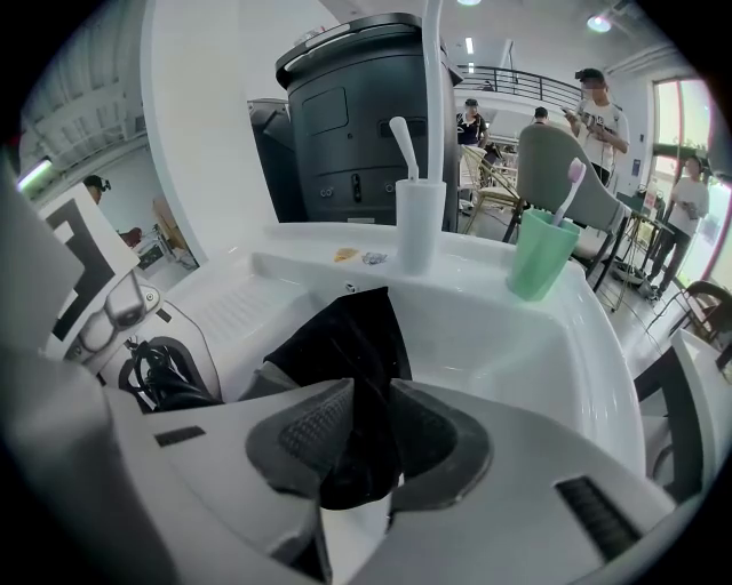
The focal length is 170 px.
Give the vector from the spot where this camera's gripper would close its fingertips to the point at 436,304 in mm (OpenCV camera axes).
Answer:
(94, -38, 104)

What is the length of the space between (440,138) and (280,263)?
0.329 m

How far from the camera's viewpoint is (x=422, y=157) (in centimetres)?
36.5

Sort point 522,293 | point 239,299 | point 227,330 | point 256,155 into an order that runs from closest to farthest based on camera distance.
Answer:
point 522,293 < point 227,330 < point 239,299 < point 256,155

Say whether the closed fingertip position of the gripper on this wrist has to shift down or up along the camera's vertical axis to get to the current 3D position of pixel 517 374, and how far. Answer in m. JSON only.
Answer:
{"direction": "down", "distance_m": 0.056}

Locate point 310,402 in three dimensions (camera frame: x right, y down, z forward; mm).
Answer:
(-26, 50, 67)

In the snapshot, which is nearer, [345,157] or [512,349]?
[512,349]

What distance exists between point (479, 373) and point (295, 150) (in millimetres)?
792

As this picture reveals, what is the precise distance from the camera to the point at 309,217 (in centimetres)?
60.6

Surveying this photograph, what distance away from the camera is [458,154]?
0.393 metres

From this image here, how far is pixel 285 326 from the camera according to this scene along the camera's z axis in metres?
0.280

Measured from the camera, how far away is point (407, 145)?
0.379ft

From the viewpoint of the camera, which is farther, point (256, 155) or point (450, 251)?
point (256, 155)

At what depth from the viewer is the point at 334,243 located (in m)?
0.318

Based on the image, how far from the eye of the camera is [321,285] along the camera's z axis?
296mm

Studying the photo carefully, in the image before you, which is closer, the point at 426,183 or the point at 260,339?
the point at 426,183

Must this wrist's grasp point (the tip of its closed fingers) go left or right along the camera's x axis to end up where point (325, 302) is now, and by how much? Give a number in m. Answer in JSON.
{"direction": "left", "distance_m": 0.073}

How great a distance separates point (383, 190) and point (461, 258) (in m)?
0.341

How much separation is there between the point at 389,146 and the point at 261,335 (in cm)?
52.1

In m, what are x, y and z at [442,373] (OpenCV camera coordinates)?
(0.118, 0.128, 0.247)

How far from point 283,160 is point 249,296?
72.2 centimetres

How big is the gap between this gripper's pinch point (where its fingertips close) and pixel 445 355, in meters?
0.192

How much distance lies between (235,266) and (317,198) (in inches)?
14.26

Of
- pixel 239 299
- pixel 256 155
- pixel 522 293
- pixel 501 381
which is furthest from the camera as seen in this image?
pixel 256 155

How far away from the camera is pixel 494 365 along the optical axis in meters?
0.209

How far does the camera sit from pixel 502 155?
2.730 metres

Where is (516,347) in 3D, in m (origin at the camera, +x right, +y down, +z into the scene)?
(0.195, 0.073, 0.179)
